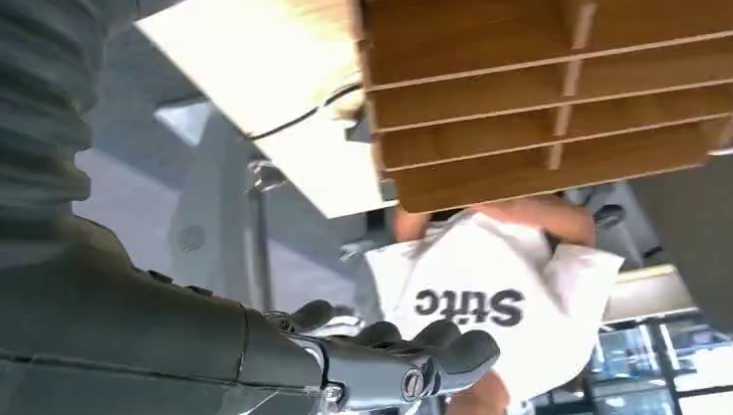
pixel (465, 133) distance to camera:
243 mm.
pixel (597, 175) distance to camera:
253 mm.
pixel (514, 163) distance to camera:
263 mm.
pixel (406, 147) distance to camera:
242 mm.
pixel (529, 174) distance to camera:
259 mm.
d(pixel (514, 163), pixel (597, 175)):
49 mm.
